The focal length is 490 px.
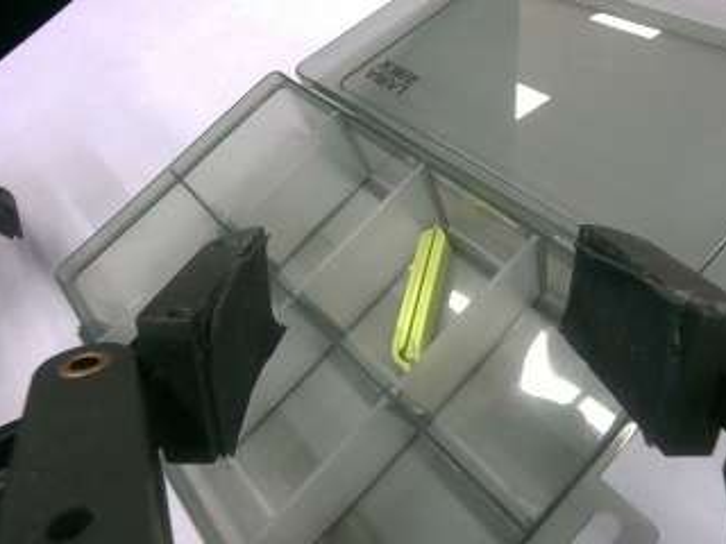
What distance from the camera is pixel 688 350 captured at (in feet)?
0.221

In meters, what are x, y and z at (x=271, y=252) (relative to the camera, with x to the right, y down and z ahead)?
(-0.039, -0.008, 0.215)

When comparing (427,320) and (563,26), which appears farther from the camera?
(563,26)

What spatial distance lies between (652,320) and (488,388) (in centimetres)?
10.0

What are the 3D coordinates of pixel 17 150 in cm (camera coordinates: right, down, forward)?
(-24.0, -8.4, 35.2)

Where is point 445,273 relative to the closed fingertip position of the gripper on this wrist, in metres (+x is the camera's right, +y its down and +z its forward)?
(0.018, -0.006, 0.077)

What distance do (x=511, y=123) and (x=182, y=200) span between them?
5.92 inches

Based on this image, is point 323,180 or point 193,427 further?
point 323,180

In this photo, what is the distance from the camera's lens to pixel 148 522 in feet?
0.155

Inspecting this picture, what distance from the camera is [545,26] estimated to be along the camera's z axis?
9.23 inches

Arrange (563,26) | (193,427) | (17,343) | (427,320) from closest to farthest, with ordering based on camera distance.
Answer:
(193,427) < (427,320) < (563,26) < (17,343)

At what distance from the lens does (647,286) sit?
74 mm

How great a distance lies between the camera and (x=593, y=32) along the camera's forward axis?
8.75 inches

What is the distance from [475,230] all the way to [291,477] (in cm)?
11.6

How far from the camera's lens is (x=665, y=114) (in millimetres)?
191

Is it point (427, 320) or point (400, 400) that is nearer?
point (400, 400)

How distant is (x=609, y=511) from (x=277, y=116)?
199 millimetres

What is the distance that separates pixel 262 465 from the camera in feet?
0.606

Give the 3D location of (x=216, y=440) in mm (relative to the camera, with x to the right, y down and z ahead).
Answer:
(-22, 26, 75)

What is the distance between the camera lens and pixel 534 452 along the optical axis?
0.154 meters

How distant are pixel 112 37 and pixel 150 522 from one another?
43.0 centimetres

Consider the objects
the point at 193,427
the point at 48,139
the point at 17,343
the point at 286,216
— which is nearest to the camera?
the point at 193,427

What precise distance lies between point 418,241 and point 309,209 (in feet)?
0.173

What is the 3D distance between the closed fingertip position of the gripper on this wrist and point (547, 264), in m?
0.066

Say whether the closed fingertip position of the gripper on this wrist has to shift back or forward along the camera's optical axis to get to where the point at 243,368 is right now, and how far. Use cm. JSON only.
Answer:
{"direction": "back", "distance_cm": 2.5}

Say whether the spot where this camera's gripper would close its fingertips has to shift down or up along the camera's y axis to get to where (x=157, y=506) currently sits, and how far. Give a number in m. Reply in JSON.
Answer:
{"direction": "down", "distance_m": 0.017}

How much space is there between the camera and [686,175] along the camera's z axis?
17.7 cm
